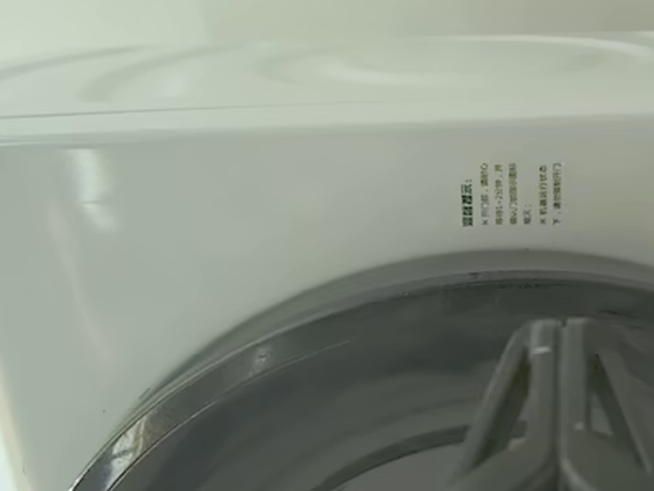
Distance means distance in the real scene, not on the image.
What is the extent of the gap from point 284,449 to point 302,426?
16mm

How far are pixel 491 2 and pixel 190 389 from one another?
25.10 inches

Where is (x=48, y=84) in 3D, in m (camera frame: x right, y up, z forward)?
(-0.148, 0.089, 0.533)

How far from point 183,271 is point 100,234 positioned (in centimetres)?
3.6

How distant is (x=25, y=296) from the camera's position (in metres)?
0.408

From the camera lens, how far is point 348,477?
40.9 centimetres

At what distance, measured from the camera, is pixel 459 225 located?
0.368 metres

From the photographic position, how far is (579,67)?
1.553ft

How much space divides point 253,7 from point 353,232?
0.603 m

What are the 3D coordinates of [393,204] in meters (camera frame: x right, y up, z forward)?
(0.029, 0.018, 0.371)

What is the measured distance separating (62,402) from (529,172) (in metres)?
0.240

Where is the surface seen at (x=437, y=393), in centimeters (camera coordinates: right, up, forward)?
(4.9, -6.9, 37.8)

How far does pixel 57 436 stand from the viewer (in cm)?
42.8

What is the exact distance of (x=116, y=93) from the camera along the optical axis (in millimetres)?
472

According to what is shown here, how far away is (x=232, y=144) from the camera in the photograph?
1.228ft

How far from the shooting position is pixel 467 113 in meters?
0.359

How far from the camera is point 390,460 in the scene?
40.3 centimetres

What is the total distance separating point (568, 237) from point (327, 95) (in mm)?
138
